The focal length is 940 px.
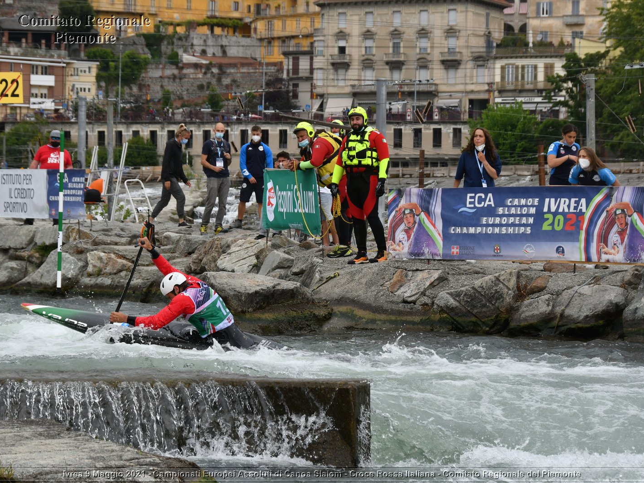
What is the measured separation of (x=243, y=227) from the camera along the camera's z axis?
21.8m

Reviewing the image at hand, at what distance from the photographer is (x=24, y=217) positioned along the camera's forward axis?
1925cm

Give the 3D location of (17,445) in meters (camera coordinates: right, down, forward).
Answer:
(-2.15, 1.44, 6.61)

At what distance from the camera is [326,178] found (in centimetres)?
1517

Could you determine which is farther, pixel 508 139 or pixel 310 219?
pixel 508 139

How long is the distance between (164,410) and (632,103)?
202 ft

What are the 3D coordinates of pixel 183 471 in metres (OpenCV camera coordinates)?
(-0.96, 1.60, 6.50)

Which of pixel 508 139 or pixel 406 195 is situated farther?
pixel 508 139

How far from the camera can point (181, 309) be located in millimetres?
10150

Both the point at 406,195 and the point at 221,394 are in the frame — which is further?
the point at 406,195

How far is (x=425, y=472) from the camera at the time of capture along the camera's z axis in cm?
769

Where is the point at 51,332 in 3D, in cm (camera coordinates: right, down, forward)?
(-345, 116, 1196)

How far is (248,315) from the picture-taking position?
523 inches

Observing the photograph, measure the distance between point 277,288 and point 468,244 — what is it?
2.86 meters

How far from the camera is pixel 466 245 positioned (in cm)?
1367

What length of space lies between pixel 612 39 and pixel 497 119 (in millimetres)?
11809

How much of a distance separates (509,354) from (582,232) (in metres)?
2.41

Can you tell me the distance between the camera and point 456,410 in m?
8.89

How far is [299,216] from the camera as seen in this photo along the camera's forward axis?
626 inches

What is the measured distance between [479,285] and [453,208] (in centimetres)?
141

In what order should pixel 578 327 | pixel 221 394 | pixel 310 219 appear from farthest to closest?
pixel 310 219, pixel 578 327, pixel 221 394

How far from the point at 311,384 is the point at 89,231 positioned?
12.1m

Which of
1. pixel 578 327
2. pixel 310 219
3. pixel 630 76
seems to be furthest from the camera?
pixel 630 76
